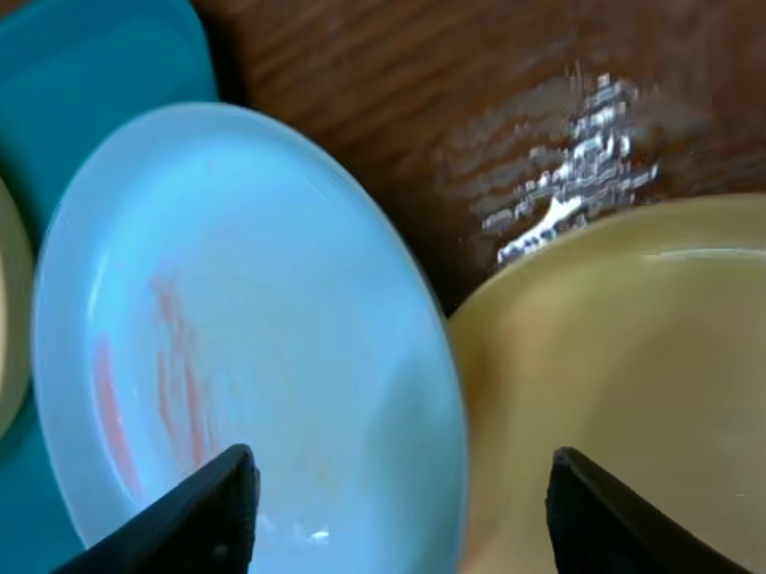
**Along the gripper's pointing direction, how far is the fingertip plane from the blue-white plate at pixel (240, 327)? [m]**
0.088m

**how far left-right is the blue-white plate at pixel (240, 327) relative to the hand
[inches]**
left: 2.2in

